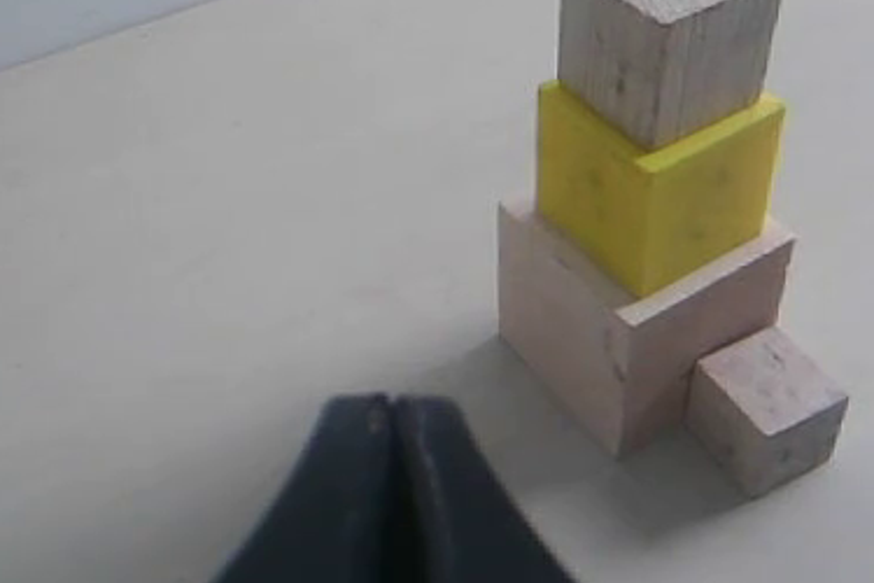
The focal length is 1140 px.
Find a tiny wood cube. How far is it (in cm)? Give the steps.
Pixel: (763, 409)
Opposite edges: (716, 353), (815, 466)
Apparent span = √((815 − 716)² + (466 − 353)²) = 150 px
Real span ≈ 5.2 cm
Depth = focal length × real span ÷ apparent span = 1140 × 5.2 ÷ 150 = 39.5 cm
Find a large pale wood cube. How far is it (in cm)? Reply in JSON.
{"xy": [614, 355], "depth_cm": 38.4}
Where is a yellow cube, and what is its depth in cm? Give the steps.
Pixel: (665, 211)
Opposite edges: (540, 186), (768, 201)
Apparent span = √((768 − 540)² + (201 − 186)²) = 228 px
Real span ≈ 7.4 cm
Depth = focal length × real span ÷ apparent span = 1140 × 7.4 ÷ 228 = 37.0 cm
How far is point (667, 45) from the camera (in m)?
0.32
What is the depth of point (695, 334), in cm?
39.2
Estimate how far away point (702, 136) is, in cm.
34.8
